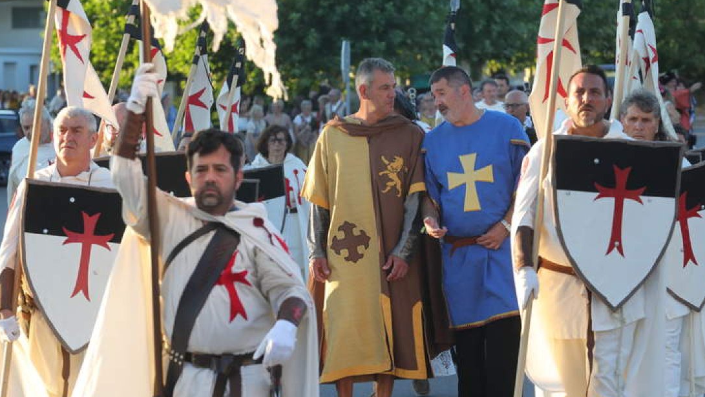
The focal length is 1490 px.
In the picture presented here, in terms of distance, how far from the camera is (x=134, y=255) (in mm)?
5223

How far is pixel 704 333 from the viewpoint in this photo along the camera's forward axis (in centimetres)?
796

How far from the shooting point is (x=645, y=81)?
9.55m

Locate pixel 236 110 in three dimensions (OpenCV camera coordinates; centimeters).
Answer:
(-90, -68, 1152)

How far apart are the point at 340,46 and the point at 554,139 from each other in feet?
76.2

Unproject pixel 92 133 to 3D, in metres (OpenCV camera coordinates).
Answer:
(-1.21, -0.30, 6.93)

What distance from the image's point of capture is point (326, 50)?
29.8 m

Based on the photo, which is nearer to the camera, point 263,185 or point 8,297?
point 8,297

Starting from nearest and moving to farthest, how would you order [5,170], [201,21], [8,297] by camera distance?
1. [201,21]
2. [8,297]
3. [5,170]

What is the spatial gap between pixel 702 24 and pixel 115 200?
2155 inches

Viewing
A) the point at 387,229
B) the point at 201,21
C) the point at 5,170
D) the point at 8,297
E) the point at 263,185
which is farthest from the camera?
the point at 5,170

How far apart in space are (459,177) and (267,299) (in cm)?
269

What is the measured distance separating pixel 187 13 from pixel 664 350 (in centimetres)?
292

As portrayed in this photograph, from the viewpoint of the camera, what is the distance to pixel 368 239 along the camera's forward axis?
787 centimetres

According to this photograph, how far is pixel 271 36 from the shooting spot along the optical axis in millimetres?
4884

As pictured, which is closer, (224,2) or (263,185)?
(224,2)

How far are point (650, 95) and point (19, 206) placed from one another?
3149 millimetres

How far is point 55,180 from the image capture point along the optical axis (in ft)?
22.4

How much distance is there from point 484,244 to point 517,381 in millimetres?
1223

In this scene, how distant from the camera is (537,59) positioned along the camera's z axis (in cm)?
795

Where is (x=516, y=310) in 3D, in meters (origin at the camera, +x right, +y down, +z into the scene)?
(0.84, 0.57, 7.65)

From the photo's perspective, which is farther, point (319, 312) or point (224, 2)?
point (319, 312)

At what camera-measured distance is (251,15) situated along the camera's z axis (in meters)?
4.92
